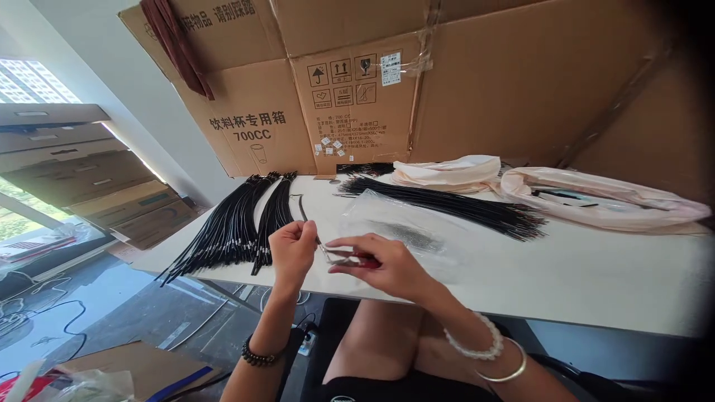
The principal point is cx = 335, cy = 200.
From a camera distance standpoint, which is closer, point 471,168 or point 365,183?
point 471,168

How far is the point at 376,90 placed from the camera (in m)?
0.534

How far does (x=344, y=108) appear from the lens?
0.592 metres

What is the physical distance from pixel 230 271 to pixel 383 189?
512 millimetres

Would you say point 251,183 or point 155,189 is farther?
point 155,189

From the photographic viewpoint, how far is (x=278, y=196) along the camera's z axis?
0.617 metres

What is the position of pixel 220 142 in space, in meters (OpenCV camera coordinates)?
(-0.505, -0.341, 0.780)

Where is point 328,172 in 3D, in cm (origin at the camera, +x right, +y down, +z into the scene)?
(-3.2, -17.2, 78.9)

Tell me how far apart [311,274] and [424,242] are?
25.2 centimetres

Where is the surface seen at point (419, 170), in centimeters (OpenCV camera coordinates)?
(26.7, -13.0, 56.5)

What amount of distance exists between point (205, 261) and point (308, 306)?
81.6 cm

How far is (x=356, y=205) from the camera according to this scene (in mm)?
410

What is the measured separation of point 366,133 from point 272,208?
0.475m

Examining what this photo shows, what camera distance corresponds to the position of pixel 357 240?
0.624ft

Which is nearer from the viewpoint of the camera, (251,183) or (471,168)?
(471,168)

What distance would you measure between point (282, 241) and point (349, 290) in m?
0.193

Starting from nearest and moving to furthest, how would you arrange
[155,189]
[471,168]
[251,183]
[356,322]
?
[356,322], [471,168], [251,183], [155,189]

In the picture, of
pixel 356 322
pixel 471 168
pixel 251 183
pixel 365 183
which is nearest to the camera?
pixel 356 322

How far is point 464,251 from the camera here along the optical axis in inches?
13.06

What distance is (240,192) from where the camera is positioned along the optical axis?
658 mm

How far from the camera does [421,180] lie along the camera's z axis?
55.3cm

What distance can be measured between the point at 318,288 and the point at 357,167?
66.0 cm

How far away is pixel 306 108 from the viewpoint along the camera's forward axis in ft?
2.028
